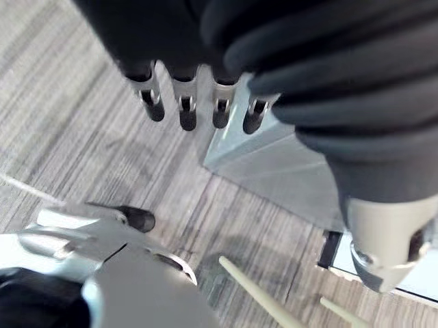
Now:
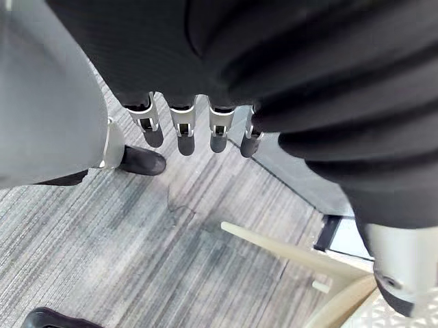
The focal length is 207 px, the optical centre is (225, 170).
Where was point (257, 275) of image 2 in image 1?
hidden
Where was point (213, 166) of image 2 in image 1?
[204, 203]
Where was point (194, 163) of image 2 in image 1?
[185, 204]
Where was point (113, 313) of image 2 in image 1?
out of view
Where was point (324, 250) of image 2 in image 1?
[327, 267]
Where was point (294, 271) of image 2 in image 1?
[300, 291]
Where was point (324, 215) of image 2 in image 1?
[324, 230]
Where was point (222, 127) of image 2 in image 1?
moved
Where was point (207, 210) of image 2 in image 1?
[204, 248]
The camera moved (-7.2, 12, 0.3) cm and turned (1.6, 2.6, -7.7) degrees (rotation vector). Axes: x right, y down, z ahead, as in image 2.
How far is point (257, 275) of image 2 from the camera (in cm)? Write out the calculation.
In image 1: hidden, so can't triangulate
Depth by eye ≈ 65.5 cm
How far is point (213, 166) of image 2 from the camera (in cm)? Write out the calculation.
In image 1: (204, 203)
Lens distortion: small
Without the rotation = (204, 203) rotated by (-1.6, -2.6, 7.7) degrees = (190, 205)
Parallax in y = 205 - 166 = 39 px
Pixels from centre = 205 - 170 = 35 px
Depth = (focal length · move down - pixels from centre · move ahead) / parallax = (207 · 12 - 35 · 0.3) / 39 = (2484 - 10.5) / 39 = 2473.5 / 39 = 63.4 cm
